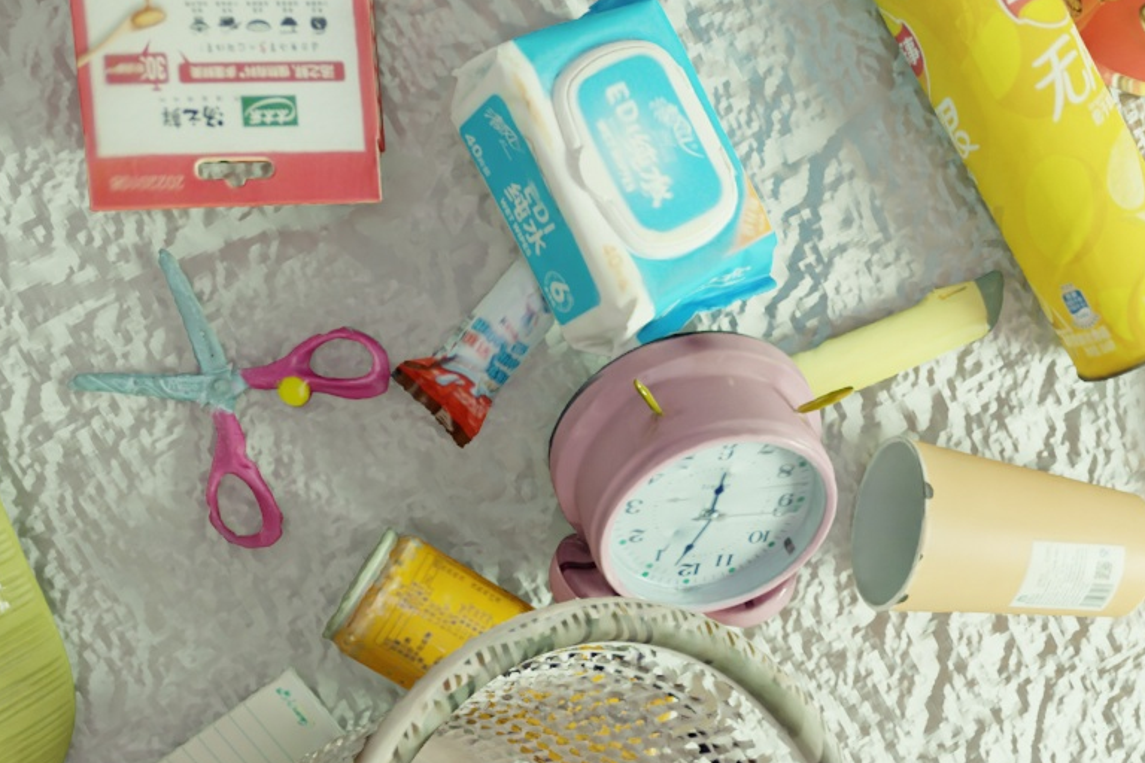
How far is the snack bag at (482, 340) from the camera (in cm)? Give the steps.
Edge pixels: (411, 396), (535, 277)
Physical span parallel to the image plane ≈ 7.4 cm
Apparent span = √((535 − 411)² + (396 − 277)²) = 172 px
Focal length ≈ 1370 px
Depth = focal length × physical span ÷ apparent span = 1370 × 7.4 ÷ 172 = 58.9 cm
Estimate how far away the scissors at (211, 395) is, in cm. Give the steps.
Edge pixels: (70, 380), (282, 533)
Physical span parallel to the image plane ≈ 11.1 cm
Apparent span = √((282 − 70)² + (533 − 380)²) = 261 px
Depth = focal length × physical span ÷ apparent span = 1370 × 11.1 ÷ 261 = 58.3 cm
